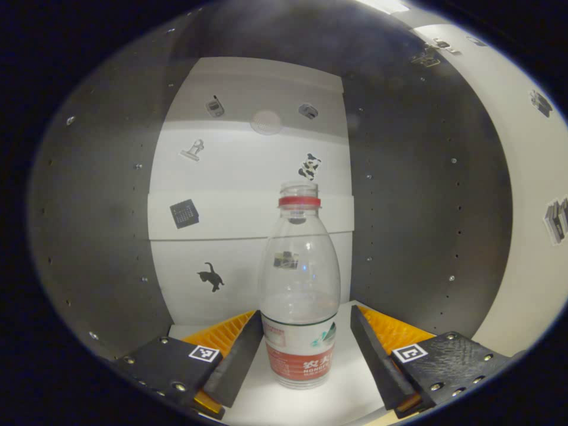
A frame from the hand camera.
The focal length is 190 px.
Question: i need the depth for point x=403, y=273
No need to be exact.
Answer: Point x=403, y=273 sits about 237 mm away.

Question: Please compute the straight-line distance between point x=182, y=187 and point x=424, y=235. No need to be exact.
Answer: Around 369 mm.

Question: Camera-wise, point x=424, y=235 or point x=234, y=350, which is closer?
Answer: Point x=234, y=350 is nearer the lens.

Question: which is deeper point x=462, y=268 or point x=182, y=187
Answer: Point x=182, y=187, by depth.

Question: Does point x=294, y=167 appear closer to the camera than point x=153, y=233 in this picture? Yes or no?
Answer: No

Question: From point x=403, y=273, how far is point x=462, y=268? No need to be exact.
Answer: Close to 107 mm.

Question: Point x=234, y=350 and point x=294, y=167: distance? No need to be exact.
Answer: About 318 mm, straight-line.

